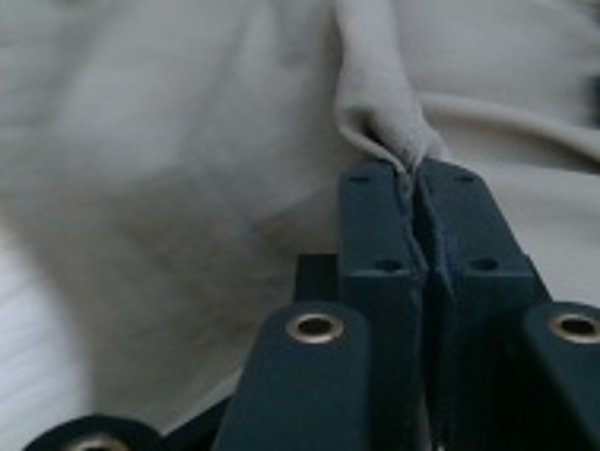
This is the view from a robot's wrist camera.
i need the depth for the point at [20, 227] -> 7.6in
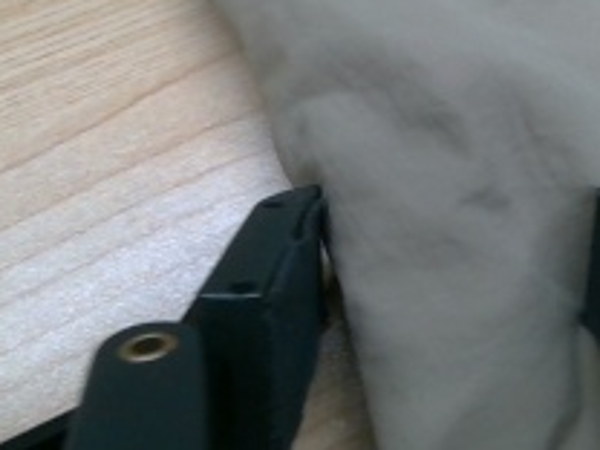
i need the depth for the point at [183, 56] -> 5.2in
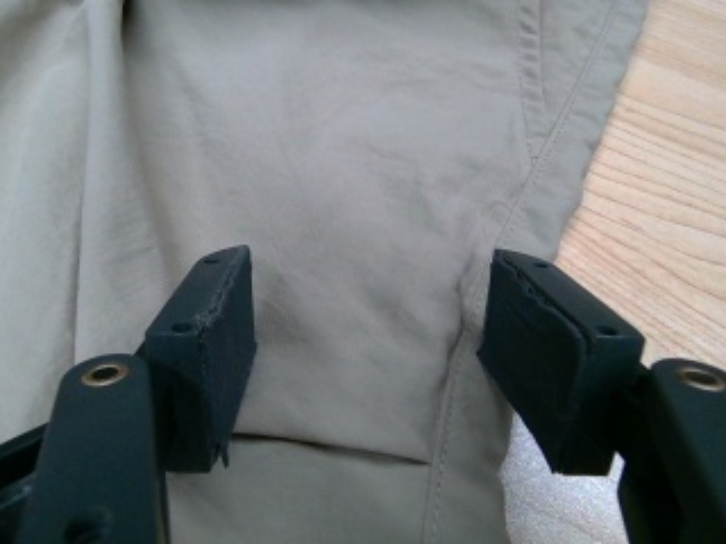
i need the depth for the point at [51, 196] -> 4.3in
